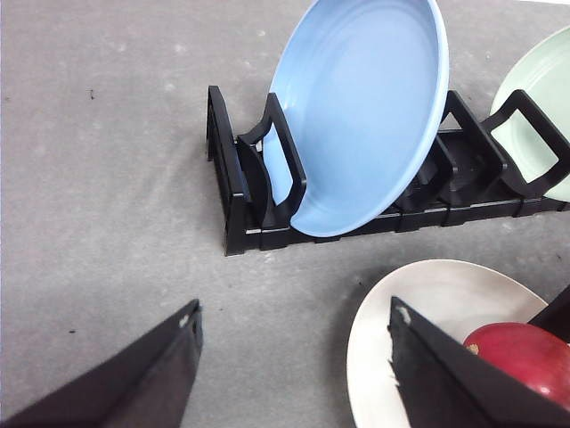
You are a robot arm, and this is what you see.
range to the rack located at (236, 196) (cm):
28
depth to the surface at (49, 282) (cm):
30
estimated depth of the surface at (262, 66) (cm):
51
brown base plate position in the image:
Not found.
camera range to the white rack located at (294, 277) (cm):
No white rack in view.
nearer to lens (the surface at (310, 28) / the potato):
Not found.
blue plate position in the image:
(365, 116)
the surface at (148, 162) or the green plate nearer camera:
surface at (148, 162)
